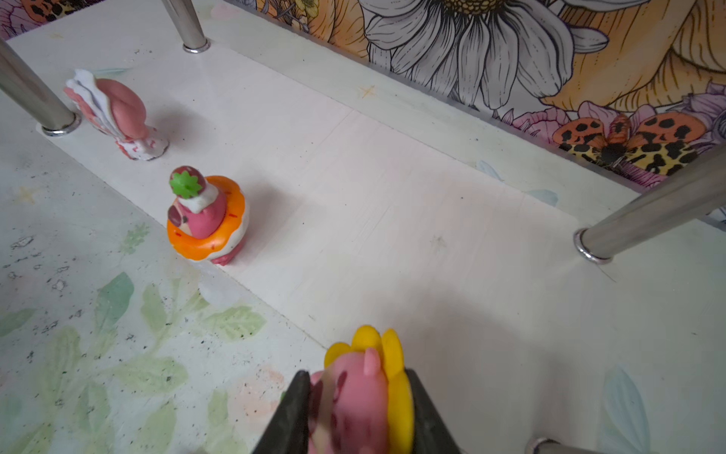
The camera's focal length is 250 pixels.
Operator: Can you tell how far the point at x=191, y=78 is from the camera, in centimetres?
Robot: Roughly 28.0 cm from the viewpoint.
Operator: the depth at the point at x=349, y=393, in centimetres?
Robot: About 8.0 cm from the camera.
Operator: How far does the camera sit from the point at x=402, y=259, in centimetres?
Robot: Around 19.6 cm.
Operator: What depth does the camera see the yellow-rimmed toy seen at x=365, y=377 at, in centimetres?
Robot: Roughly 8.3 cm.
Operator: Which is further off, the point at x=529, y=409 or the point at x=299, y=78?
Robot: That's the point at x=299, y=78.
